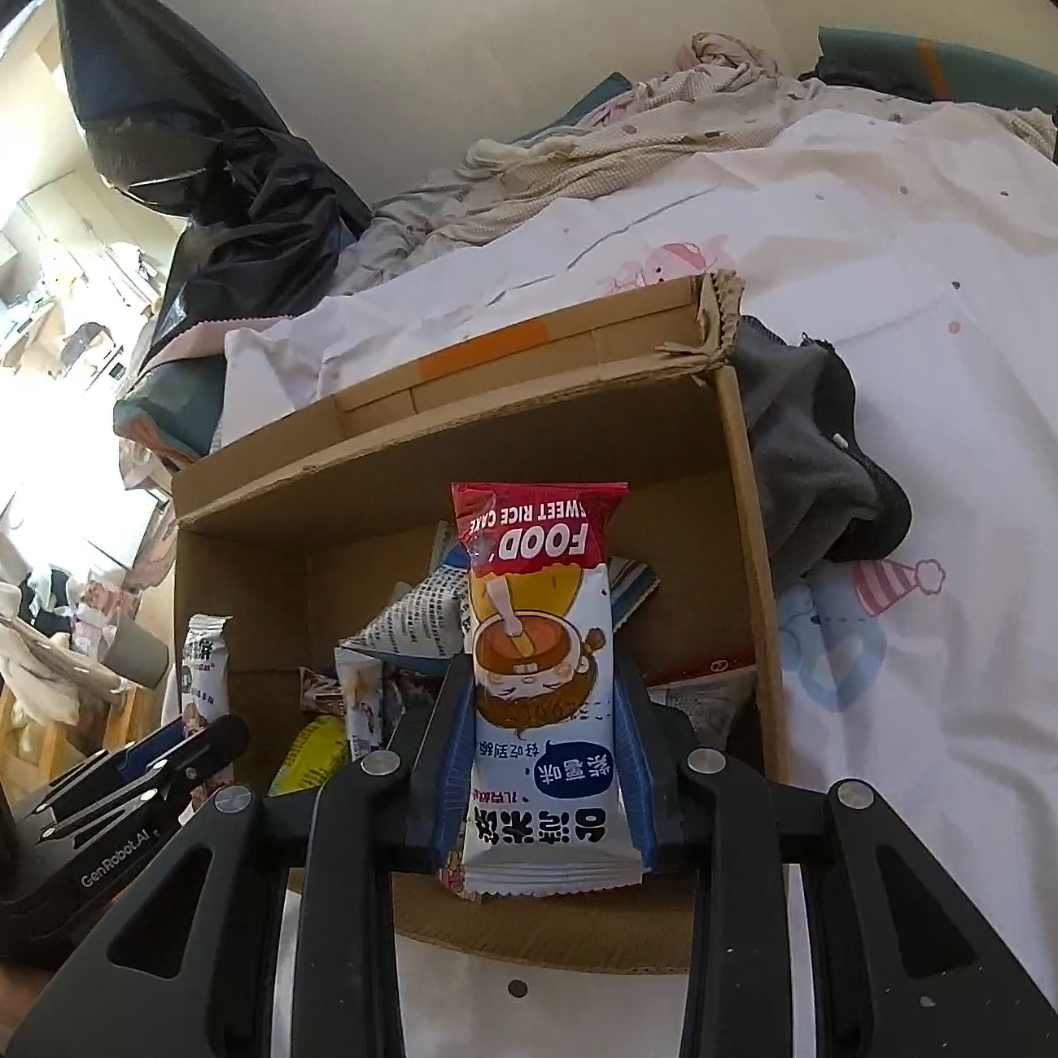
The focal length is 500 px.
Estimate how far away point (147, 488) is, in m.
0.82
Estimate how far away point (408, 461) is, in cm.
18.3
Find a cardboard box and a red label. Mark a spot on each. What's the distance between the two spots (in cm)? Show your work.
Cardboard box: pixel (303, 523), depth ≈ 24.7 cm
Red label: pixel (511, 526), depth ≈ 10.9 cm
Gap in the image plane ≈ 12.1 cm
Depth gap = 24.7 - 10.9 = 13.8 cm
Total distance = √(gap in the image plane² + depth gap²) = √(12.1² + 13.8²) = 18.4 cm
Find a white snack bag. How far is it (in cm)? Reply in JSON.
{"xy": [547, 820], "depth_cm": 9.6}
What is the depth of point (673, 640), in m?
0.22
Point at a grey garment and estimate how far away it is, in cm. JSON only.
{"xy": [814, 487], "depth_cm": 20.0}
